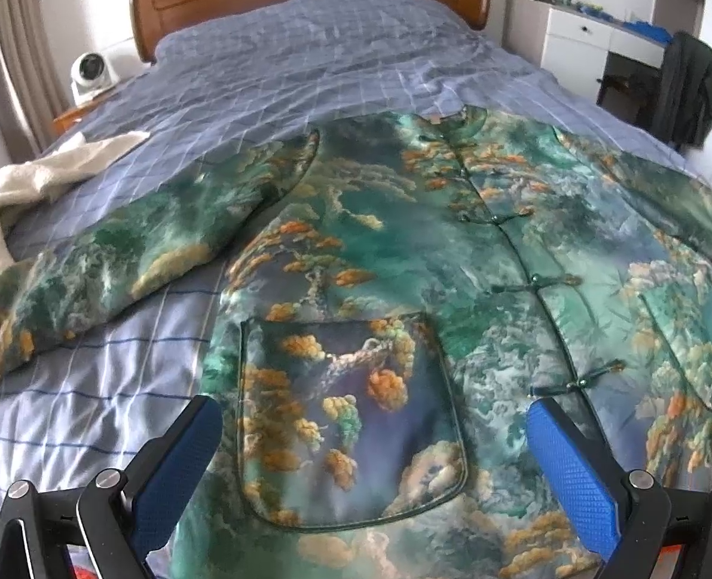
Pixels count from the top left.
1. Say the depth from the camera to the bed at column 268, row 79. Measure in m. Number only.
0.806
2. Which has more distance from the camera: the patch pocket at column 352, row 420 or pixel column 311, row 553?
patch pocket at column 352, row 420
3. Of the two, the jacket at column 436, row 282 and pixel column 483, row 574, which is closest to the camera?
pixel column 483, row 574
